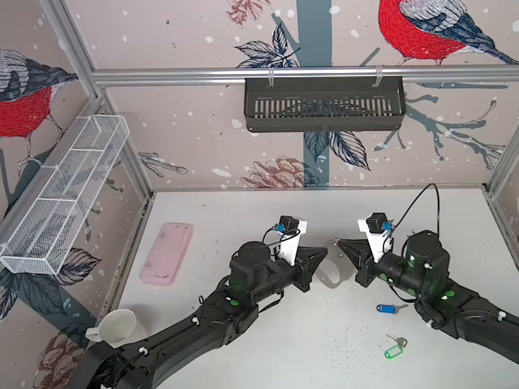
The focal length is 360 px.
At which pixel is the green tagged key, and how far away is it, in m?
(393, 351), 0.883 m
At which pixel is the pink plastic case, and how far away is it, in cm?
(162, 266), 103.0 cm
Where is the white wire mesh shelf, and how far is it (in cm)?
(81, 166), 87.9 cm
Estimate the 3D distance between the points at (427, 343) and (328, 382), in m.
0.264
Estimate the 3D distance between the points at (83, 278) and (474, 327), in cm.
92.9
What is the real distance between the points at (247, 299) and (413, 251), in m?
0.303
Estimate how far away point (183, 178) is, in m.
1.265
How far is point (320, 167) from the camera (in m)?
1.240
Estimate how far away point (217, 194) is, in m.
1.258
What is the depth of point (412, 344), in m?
0.892
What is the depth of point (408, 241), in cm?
62.9
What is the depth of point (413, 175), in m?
1.254
